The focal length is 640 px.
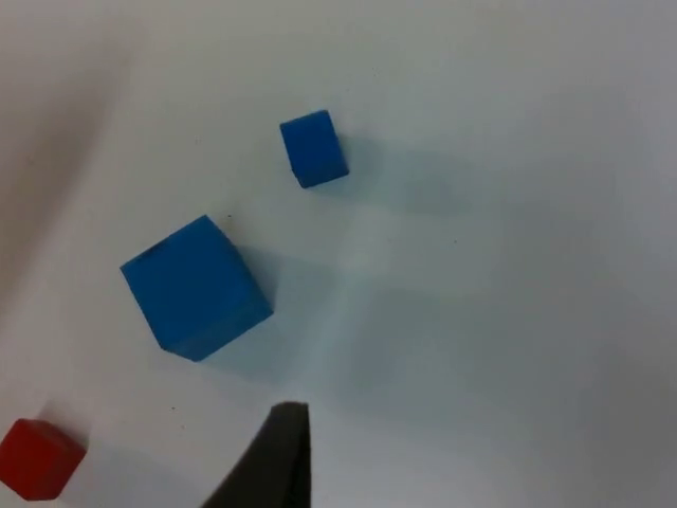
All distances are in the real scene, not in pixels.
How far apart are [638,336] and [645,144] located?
0.352 ft

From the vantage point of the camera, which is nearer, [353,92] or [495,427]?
[495,427]

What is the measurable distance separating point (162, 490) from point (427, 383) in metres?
0.148

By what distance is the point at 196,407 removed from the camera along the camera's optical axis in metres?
0.346

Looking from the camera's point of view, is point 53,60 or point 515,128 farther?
point 53,60

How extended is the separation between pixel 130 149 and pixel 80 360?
0.431 feet

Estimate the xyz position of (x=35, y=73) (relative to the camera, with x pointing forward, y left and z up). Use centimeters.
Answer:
(42.9, 19.9, 13.1)

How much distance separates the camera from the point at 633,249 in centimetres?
33.8

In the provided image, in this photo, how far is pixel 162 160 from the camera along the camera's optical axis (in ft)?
1.297

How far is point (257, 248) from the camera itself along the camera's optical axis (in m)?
0.369

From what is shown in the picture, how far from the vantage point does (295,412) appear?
0.112m

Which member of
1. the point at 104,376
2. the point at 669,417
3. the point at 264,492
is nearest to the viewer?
the point at 264,492

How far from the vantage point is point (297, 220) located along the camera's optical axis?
0.370m

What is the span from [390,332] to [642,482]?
137 mm

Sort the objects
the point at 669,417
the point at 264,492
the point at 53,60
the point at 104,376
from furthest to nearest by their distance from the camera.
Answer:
the point at 53,60 → the point at 104,376 → the point at 669,417 → the point at 264,492

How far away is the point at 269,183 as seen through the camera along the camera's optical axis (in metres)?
0.380

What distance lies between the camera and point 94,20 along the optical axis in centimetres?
43.5

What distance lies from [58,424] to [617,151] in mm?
339

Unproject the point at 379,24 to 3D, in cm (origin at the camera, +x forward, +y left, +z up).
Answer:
(40.3, -2.6, 15.4)

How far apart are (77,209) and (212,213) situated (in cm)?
8.5

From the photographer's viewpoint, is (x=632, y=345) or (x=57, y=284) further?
(x=57, y=284)

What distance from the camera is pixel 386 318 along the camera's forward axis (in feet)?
1.134

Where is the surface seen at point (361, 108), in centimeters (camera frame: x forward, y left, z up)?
(38.7, -1.4, 9.8)
